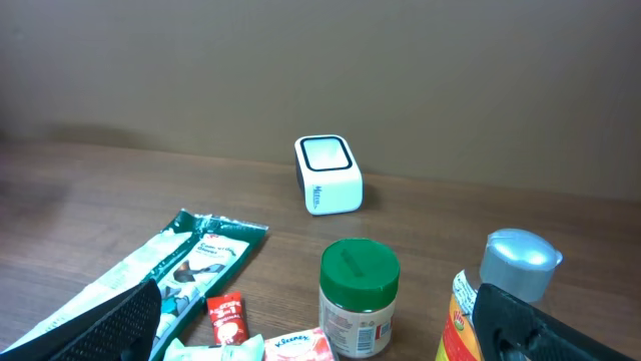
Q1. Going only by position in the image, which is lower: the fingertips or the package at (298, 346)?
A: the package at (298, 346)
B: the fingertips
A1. A

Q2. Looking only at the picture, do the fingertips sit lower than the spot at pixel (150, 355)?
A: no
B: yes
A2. A

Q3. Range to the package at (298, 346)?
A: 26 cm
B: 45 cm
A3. A

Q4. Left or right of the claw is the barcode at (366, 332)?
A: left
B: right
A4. B

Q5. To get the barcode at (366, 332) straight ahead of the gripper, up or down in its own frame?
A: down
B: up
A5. A

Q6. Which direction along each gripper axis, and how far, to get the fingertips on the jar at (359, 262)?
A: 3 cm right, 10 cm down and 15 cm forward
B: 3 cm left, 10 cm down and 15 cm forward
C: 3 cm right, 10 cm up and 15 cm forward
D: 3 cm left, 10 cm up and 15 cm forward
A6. A

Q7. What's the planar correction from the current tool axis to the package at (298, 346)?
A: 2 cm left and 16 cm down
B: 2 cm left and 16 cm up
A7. A

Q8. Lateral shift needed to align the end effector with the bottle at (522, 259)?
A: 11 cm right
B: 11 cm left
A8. A

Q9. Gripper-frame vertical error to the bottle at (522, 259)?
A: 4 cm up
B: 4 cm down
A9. B

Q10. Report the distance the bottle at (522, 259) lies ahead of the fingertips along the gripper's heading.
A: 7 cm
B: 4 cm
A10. A

